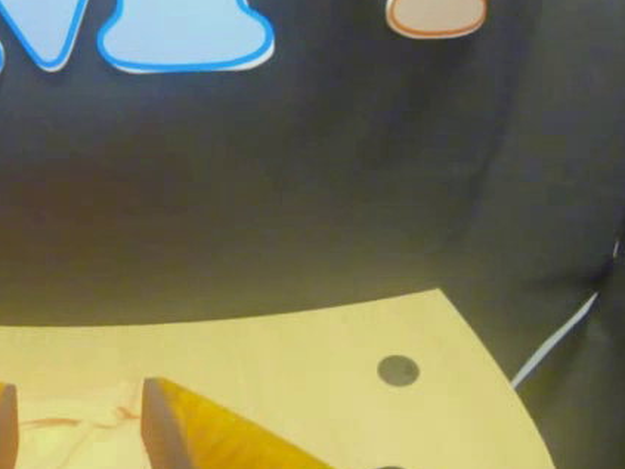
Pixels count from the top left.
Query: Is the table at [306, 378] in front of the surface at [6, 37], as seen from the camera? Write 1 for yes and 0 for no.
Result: 0
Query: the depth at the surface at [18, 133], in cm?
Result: Around 36.7cm.
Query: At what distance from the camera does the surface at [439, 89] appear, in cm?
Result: It's roughly 51.5cm from the lens.
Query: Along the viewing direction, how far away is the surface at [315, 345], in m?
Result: Roughly 0.588m from the viewpoint.
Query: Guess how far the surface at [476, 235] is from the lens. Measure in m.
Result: Estimated at 0.654m.
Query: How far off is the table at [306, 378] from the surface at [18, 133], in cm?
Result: 43.4cm
